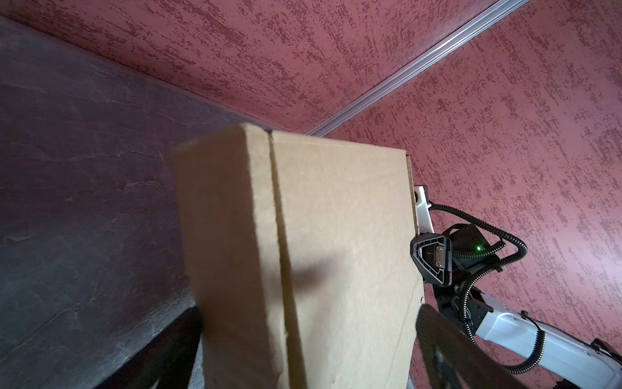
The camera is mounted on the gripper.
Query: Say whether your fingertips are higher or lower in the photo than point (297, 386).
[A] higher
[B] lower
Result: A
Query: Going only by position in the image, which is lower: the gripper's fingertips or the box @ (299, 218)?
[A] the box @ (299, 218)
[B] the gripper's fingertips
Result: B
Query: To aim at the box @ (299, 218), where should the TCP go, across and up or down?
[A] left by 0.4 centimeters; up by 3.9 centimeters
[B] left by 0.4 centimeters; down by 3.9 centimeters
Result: A
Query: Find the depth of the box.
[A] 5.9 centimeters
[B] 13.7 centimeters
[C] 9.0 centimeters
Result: C
